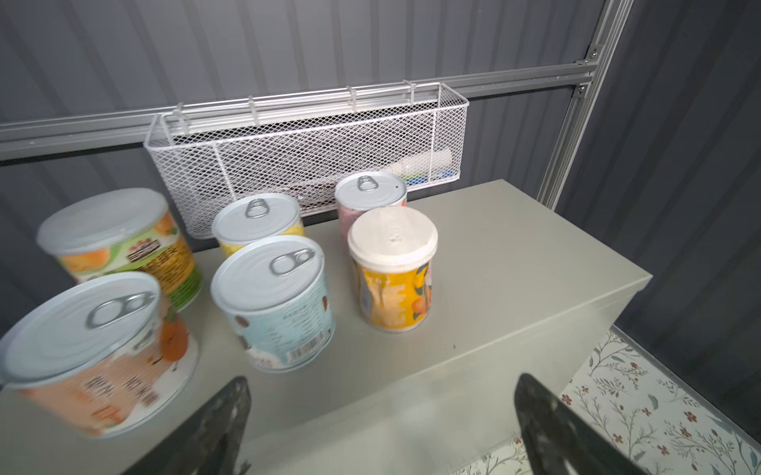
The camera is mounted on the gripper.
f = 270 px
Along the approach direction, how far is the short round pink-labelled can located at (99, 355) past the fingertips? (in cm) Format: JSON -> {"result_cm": 4.2}
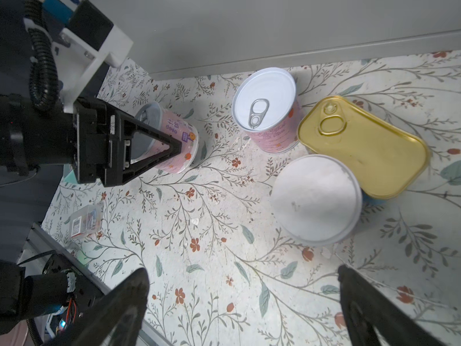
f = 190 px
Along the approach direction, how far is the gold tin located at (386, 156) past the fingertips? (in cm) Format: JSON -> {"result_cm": 7.9}
